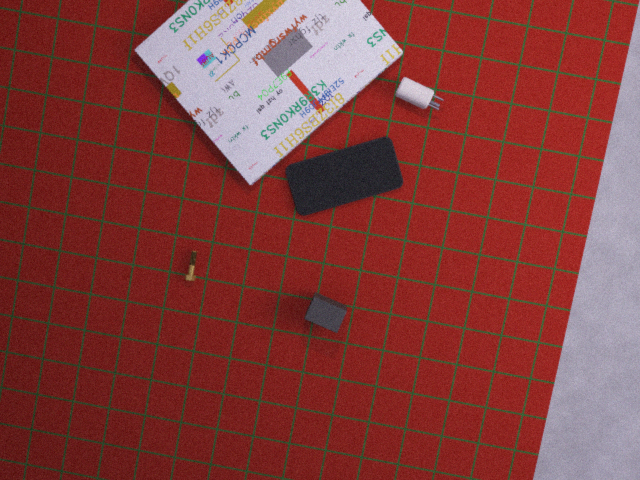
Operator: If I drew a straight line from the charger at 416,94 to the phone at 344,176, how long would it be in centimeters? A rough figure will do. Don't use digits.
Robot: fourteen centimetres
Operator: Estimate the camera's range to the block at 326,312. Answer in centimeters. A rough figure will do. Don't use digits.
Robot: eighty-three centimetres
Operator: What's the camera's distance to the phone at 344,176 in centimeters? A rough figure will do. Don't use digits.
Robot: eighty-five centimetres
Operator: At what distance from the camera does the spot at pixel 347,29 appear in centimeters? A rough figure will do. Don't use digits.
Robot: eighty-two centimetres
Operator: How far does the spot at pixel 177,77 lie from the point of view of this shot in centimeters? A rough figure will do. Don't use digits.
Robot: eighty-three centimetres
Operator: what is distance of the spot at pixel 101,364 to the camera
Answer in centimeters. A rough figure will do. Don't use digits.
Robot: eighty-eight centimetres
Operator: Distance of the charger at 416,94 from the lens in centimeters? A rough figure will do. Don't use digits.
Robot: eighty-two centimetres
